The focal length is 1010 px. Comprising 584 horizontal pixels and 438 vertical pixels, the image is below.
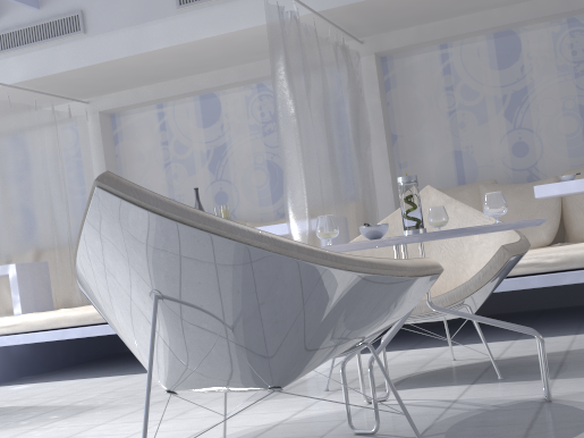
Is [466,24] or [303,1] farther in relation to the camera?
[466,24]

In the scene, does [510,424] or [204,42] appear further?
[204,42]

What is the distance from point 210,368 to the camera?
2.38m

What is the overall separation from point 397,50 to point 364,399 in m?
4.21

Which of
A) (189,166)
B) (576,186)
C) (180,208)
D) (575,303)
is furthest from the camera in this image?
(189,166)

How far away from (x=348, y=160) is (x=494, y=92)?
1.40 meters

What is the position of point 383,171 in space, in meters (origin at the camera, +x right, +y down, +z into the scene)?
(0.63, -0.32, 7.10)

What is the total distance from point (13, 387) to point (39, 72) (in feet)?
7.52

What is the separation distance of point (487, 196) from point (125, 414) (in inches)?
68.0

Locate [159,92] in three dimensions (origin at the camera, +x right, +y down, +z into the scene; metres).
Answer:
(-1.01, -0.96, 7.64)

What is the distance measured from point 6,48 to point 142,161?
58.6 inches

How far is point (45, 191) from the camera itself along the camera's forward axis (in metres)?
7.08

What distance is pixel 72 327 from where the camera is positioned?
230 inches

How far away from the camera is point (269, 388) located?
7.73 feet

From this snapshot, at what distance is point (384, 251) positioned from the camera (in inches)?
169

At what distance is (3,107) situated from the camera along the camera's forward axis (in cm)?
669

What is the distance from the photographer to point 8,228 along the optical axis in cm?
655

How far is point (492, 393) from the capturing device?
3.32m

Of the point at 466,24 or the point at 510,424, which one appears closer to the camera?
the point at 510,424

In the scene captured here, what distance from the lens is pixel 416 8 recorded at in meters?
6.53

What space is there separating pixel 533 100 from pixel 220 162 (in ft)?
7.53

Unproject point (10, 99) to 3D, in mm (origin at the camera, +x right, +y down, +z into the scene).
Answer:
(-2099, -898, 7398)

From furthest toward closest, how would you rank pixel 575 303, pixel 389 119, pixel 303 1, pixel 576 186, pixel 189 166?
pixel 189 166 → pixel 389 119 → pixel 575 303 → pixel 303 1 → pixel 576 186
